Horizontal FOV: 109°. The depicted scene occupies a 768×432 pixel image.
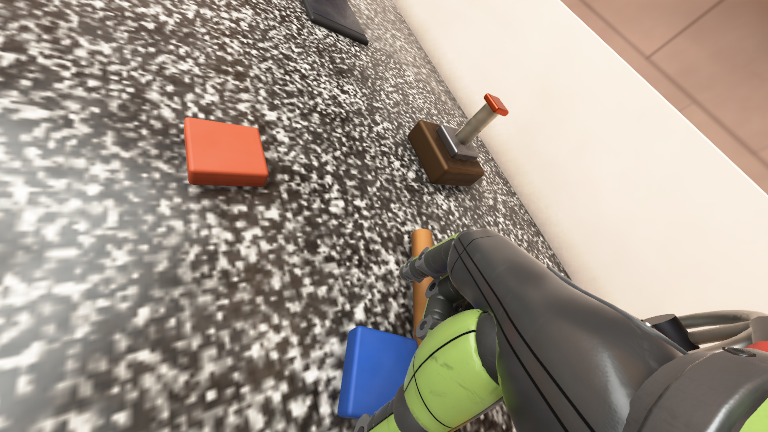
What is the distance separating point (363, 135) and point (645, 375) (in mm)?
325

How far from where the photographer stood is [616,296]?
1.288 ft

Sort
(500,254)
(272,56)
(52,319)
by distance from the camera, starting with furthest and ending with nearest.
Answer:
(272,56) > (52,319) > (500,254)

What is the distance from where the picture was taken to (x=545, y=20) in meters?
0.45

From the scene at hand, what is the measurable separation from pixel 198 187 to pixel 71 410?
0.13 m

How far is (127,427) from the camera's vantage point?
12.5 cm

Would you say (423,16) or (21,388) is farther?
(423,16)

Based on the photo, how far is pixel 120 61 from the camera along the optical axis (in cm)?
21.9

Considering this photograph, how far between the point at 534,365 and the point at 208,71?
0.33 m

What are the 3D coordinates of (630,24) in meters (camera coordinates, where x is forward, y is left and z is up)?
(0.698, -0.625, 0.486)

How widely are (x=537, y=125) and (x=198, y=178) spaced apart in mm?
494

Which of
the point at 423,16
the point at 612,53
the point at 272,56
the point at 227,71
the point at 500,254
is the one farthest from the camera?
the point at 423,16

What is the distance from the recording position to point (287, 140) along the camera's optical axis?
0.886 feet

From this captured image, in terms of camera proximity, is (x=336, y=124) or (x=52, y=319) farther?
(x=336, y=124)

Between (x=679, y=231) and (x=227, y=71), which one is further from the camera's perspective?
(x=679, y=231)

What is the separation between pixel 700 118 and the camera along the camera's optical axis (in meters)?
0.61

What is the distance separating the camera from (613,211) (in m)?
0.39

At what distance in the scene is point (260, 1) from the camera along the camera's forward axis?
381 millimetres

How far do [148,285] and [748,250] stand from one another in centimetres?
55.3

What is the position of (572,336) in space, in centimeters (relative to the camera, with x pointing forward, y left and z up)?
(6.6, -4.5, -2.9)

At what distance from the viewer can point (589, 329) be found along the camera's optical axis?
6.6 cm

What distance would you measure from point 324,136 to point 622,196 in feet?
1.35

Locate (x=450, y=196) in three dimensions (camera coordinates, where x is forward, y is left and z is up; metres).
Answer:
(0.376, -0.091, 0.027)
